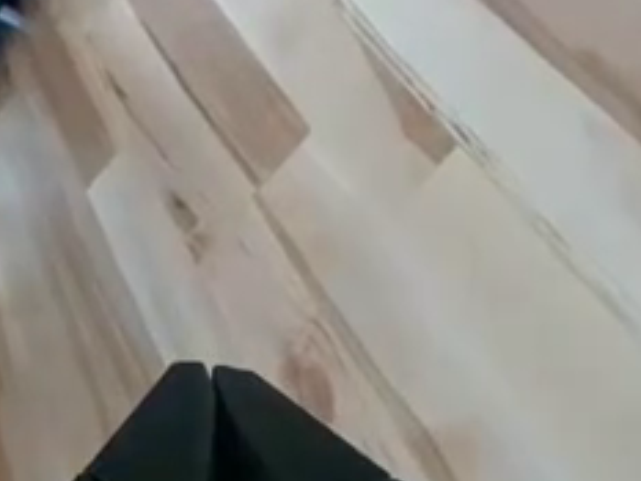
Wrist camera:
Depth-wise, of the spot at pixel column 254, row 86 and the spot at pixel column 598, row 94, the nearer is the spot at pixel column 598, row 94.
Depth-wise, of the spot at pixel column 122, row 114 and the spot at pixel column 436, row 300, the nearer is the spot at pixel column 436, row 300.
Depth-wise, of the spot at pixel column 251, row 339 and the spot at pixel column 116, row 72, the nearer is the spot at pixel column 251, row 339.
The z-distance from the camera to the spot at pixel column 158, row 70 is 51.3 cm.
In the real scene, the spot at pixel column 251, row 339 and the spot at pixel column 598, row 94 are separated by 17.6 cm, point to point.
